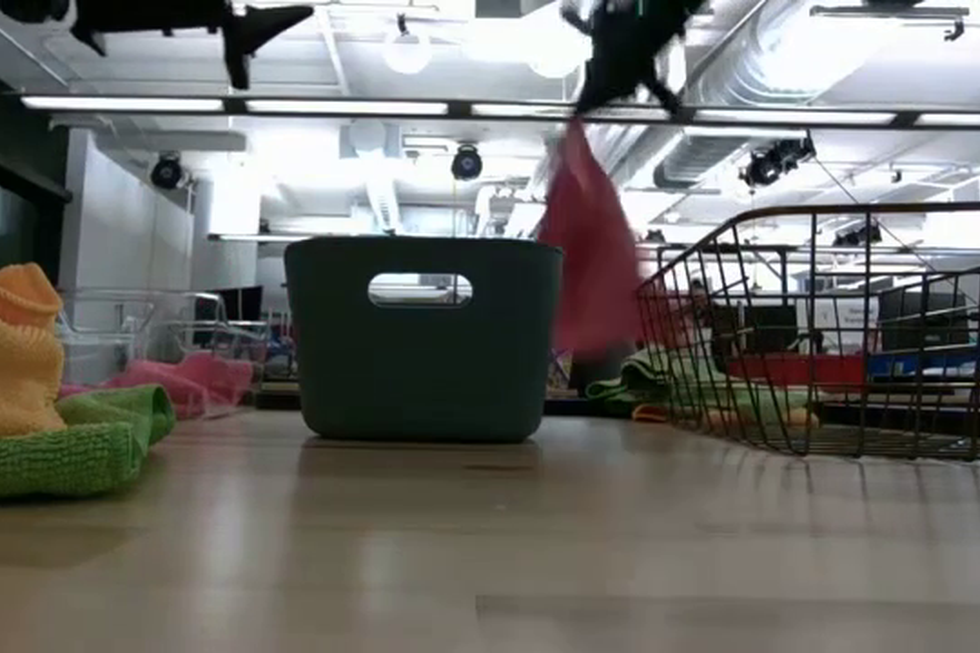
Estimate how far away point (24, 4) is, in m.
0.501
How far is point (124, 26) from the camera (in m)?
0.557
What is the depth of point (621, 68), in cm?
66.3
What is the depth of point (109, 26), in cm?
55.4
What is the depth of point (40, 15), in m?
0.519
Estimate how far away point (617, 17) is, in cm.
63.9
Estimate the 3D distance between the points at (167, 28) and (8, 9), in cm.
12.7
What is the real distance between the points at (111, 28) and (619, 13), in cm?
51.6
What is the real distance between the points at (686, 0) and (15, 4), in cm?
61.7
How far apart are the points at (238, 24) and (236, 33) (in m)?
0.012
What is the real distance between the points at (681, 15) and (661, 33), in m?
0.023
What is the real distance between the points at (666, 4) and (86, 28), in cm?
55.4
